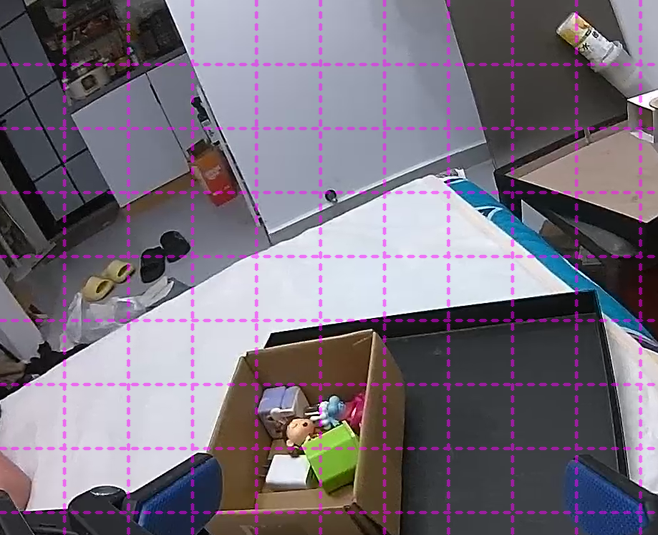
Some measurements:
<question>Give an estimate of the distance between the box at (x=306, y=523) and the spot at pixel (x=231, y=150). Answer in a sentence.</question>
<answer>Taking depth into account, the box at (x=306, y=523) and the spot at pixel (x=231, y=150) are 60.4 in apart.</answer>
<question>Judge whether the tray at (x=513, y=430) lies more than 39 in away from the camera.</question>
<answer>No.</answer>
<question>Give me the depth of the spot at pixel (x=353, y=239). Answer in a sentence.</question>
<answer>From where the picture was taken, the spot at pixel (x=353, y=239) is about 34.2 in away.</answer>
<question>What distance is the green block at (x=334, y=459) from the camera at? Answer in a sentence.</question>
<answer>The z-distance from the camera to the green block at (x=334, y=459) is 17.6 in.</answer>
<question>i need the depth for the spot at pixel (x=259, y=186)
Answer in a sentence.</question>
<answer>The spot at pixel (x=259, y=186) appears at a camera distance of 72.2 in.</answer>
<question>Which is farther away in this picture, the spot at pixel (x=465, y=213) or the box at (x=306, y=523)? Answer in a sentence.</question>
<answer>Looking at the spot at pixel (x=465, y=213) and the box at (x=306, y=523), the one further back is the spot at pixel (x=465, y=213).</answer>
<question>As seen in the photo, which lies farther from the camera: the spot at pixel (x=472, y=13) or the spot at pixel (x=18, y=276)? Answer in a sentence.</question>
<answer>Of the spot at pixel (x=472, y=13) and the spot at pixel (x=18, y=276), the camera is farther from the spot at pixel (x=18, y=276).</answer>
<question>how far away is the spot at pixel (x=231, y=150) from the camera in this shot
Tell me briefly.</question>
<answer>The spot at pixel (x=231, y=150) sits 69.0 in from the camera.</answer>
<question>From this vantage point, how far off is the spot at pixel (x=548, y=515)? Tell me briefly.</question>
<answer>The depth of the spot at pixel (x=548, y=515) is 14.9 in.</answer>
